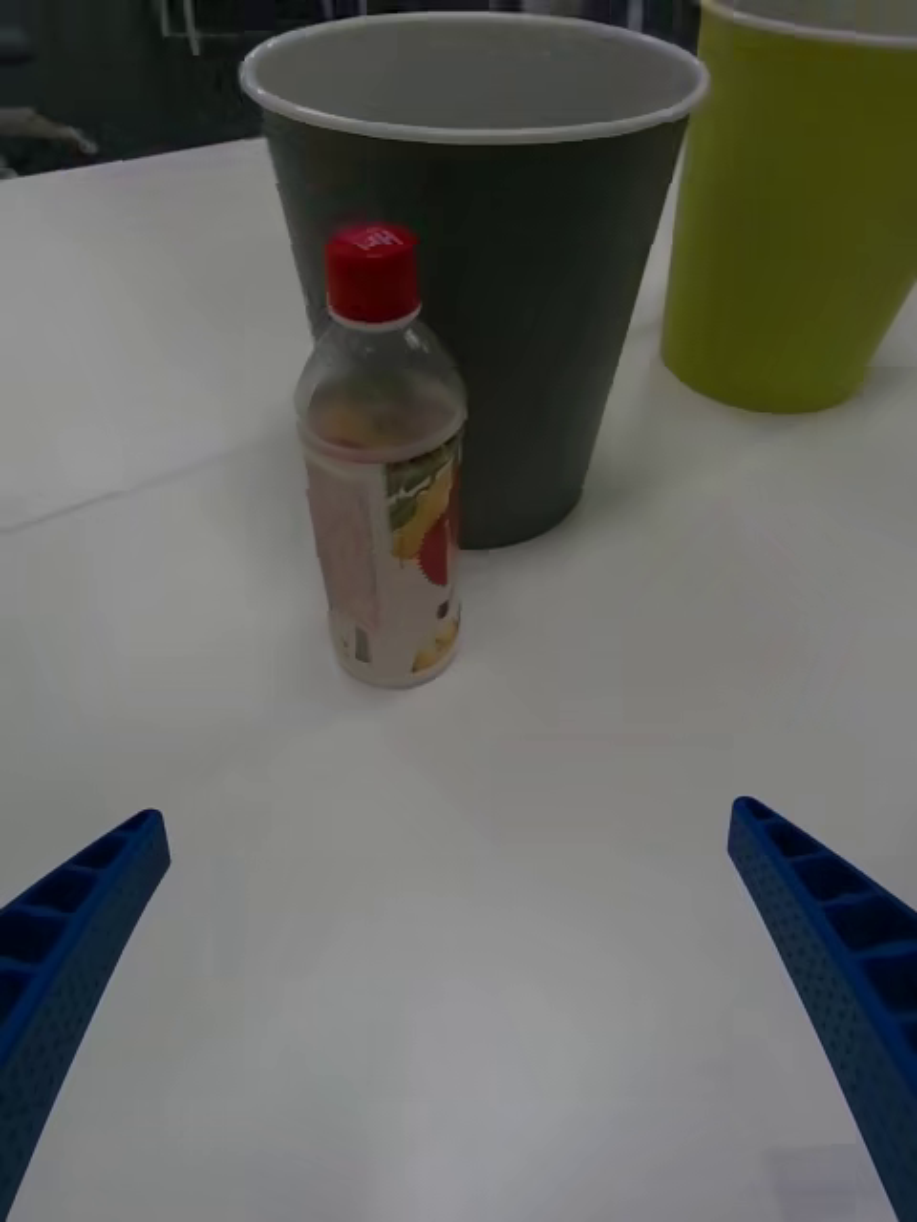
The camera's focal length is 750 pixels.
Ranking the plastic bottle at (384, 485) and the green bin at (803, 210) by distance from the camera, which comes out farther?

the green bin

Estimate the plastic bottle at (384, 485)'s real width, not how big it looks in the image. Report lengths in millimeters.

62 mm

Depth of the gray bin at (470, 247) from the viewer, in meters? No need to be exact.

0.30 m

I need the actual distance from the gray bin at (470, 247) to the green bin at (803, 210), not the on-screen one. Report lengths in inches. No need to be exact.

10 in

